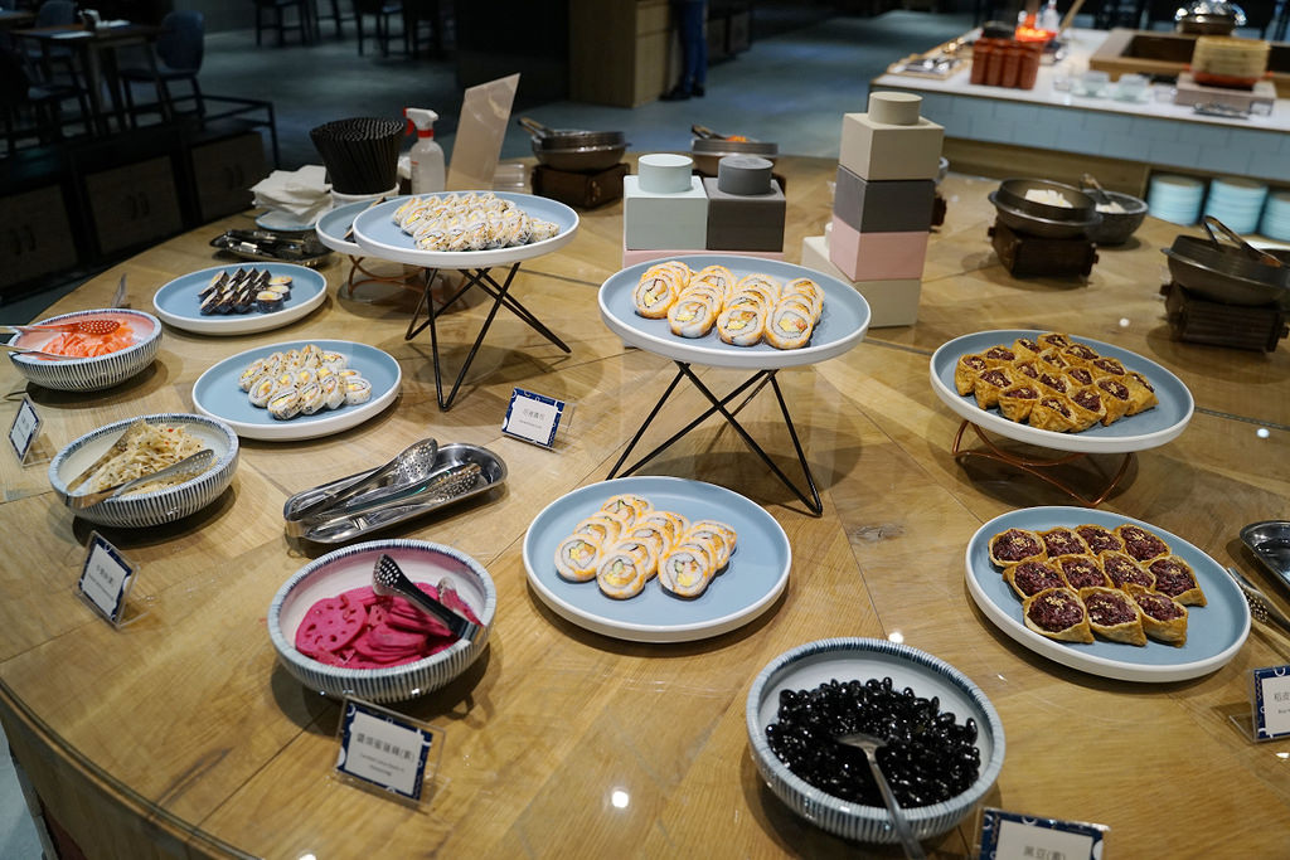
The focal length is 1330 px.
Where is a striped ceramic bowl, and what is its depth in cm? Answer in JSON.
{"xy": [862, 669], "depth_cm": 129.1}
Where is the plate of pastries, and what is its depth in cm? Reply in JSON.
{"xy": [1106, 594], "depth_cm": 139.1}
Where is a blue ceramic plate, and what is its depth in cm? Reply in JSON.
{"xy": [1104, 654], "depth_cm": 135.2}
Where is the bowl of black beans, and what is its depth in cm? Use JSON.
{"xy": [890, 710], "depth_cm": 119.3}
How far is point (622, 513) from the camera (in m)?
1.502
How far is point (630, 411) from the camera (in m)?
1.876
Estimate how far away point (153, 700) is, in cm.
130.9
